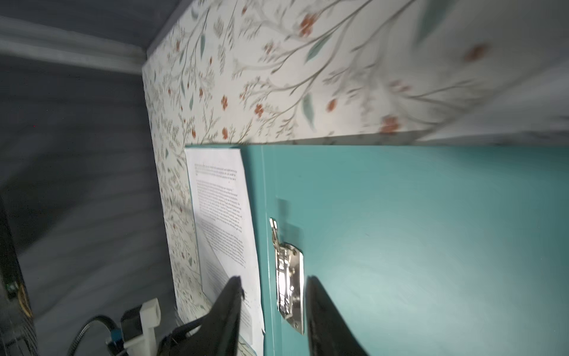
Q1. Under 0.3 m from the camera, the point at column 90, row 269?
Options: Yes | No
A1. No

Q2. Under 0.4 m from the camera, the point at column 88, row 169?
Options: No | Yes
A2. No

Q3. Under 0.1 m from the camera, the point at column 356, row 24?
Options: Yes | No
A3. No

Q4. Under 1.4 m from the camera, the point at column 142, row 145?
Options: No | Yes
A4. Yes

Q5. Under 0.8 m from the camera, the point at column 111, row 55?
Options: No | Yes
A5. Yes

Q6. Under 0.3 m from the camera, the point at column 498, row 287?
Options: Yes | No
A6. Yes

